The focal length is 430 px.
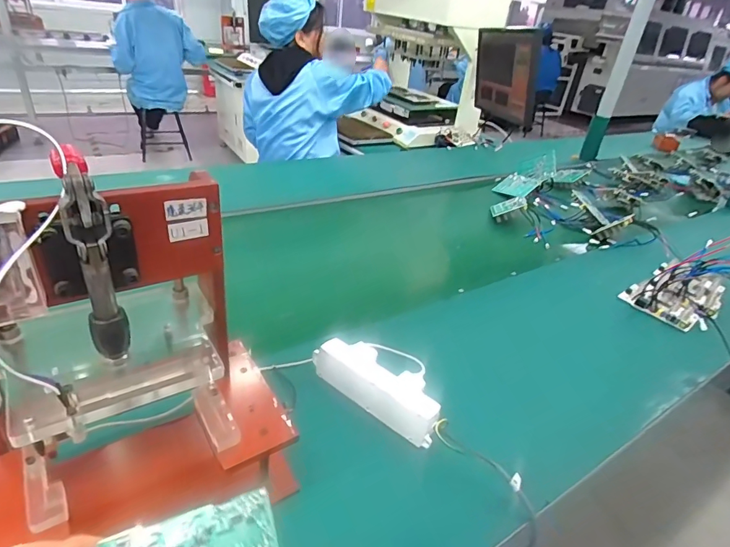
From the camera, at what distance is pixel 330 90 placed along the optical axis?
1.574 meters

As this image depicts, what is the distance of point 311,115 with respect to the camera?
5.206 feet

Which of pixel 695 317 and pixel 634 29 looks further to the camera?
pixel 634 29

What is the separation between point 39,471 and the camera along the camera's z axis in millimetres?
331

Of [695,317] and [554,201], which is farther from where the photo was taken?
[554,201]

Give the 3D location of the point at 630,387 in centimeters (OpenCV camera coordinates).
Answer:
(61.2, 26.4, 99.2)

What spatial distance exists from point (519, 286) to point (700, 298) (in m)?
0.415

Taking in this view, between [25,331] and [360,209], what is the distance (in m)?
1.393

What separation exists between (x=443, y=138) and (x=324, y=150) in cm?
50.4

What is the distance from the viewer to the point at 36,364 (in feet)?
1.151

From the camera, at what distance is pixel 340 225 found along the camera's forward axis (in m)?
1.721

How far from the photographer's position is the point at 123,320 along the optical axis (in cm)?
31.4

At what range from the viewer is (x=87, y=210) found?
26.1cm

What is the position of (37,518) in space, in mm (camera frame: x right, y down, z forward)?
(-230, 172, 301)

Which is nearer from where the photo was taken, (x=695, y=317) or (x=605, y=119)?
(x=695, y=317)

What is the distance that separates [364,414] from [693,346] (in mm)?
660

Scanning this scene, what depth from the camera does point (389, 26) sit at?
6.485 ft

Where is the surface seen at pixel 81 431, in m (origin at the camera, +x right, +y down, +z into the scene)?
(-0.194, 0.108, 0.294)

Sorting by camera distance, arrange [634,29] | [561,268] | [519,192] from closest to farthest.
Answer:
[561,268]
[519,192]
[634,29]

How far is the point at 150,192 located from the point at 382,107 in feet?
6.140

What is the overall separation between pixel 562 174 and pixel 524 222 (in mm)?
500

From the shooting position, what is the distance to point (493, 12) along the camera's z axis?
161.8 cm

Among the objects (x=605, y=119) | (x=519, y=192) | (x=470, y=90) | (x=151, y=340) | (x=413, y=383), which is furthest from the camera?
(x=470, y=90)
